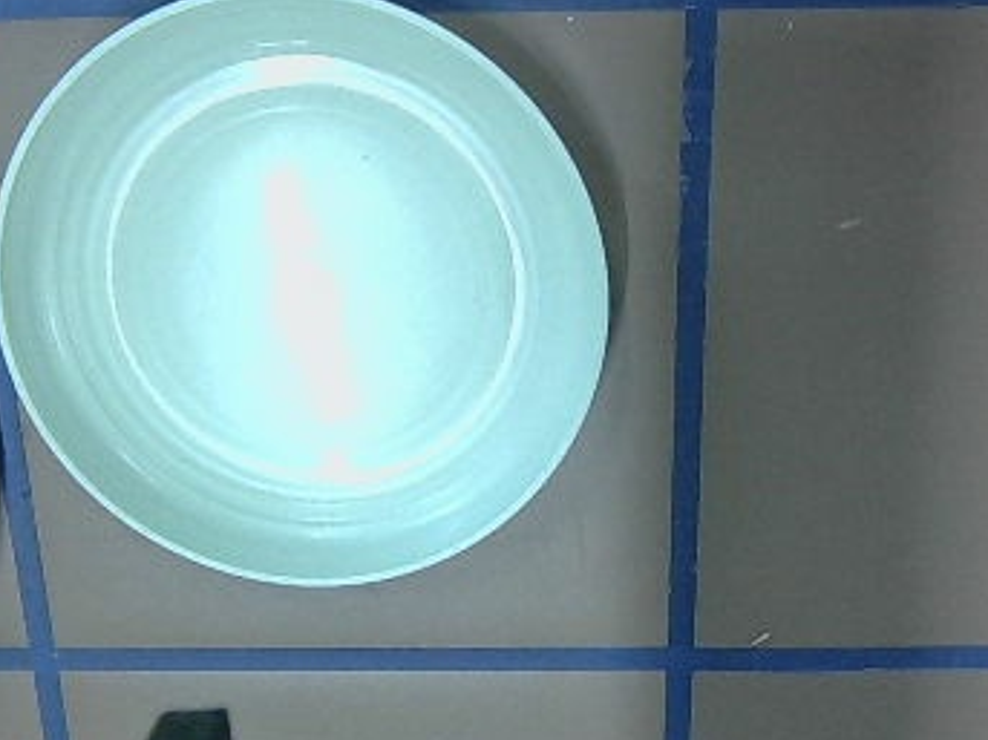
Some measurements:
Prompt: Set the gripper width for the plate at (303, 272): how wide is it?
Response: About 19.6 centimeters

